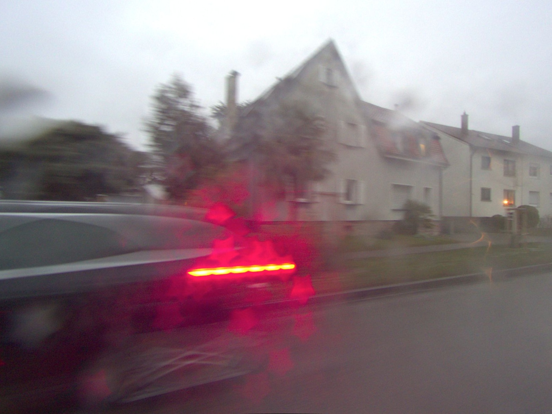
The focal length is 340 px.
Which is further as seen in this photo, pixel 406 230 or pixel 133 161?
pixel 406 230

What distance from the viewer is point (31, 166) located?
8.72m

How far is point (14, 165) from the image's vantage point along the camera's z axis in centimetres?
849

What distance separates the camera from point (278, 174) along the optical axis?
1410 cm

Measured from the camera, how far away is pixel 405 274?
756 cm

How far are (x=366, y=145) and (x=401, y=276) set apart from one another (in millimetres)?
12003

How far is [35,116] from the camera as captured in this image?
10.3m

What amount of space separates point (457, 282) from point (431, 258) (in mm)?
2057

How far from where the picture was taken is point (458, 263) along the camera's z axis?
9.14 meters

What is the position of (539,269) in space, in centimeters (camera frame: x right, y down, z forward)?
(795, 181, 1003)

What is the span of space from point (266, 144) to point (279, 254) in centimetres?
1077

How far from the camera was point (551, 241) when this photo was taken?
15.5 meters

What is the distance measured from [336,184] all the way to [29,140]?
12.3m

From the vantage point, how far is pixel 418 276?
296 inches

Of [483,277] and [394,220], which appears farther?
[394,220]

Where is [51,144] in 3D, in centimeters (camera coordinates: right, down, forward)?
(-587, -158, 908)

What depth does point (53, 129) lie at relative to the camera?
9.90 m

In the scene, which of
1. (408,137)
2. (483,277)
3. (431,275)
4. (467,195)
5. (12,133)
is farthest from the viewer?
(467,195)

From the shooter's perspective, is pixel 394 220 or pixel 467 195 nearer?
pixel 394 220

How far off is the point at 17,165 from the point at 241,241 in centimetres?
804

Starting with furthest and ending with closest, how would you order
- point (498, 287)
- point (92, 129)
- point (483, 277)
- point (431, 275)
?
point (92, 129) > point (483, 277) > point (431, 275) > point (498, 287)

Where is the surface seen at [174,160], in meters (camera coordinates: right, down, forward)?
(-4.09, -1.79, 13.82)

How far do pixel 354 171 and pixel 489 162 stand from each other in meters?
20.7
